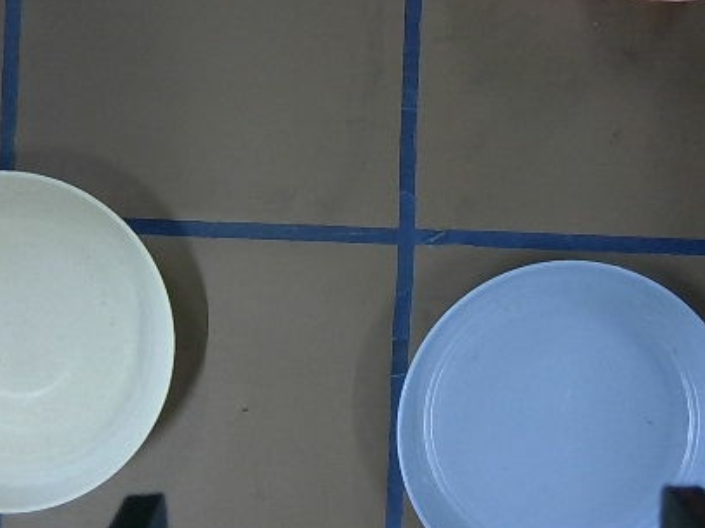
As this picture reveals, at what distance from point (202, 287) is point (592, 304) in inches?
9.34

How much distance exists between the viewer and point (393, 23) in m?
0.486

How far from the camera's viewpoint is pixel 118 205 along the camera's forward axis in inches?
19.50

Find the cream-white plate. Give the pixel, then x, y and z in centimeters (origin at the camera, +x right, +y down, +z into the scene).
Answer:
[2, 341], at (-21.4, 4.7, 49.7)

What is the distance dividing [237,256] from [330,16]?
158 millimetres

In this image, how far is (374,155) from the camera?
492mm

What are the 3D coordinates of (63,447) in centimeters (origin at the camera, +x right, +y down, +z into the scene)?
(-17.6, 11.1, 49.9)

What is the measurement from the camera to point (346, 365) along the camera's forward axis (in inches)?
19.69

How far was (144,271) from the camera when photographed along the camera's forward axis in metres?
0.476

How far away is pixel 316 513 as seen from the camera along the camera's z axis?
506mm

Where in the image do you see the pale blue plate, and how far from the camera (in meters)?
[572,429], 0.497 meters

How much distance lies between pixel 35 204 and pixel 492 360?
28.9cm

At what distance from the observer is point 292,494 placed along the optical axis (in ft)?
1.659

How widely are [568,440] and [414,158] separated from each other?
195 millimetres

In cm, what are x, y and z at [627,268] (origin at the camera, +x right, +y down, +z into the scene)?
(16.8, 0.2, 49.5)

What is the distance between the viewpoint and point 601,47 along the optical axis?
1.593 feet
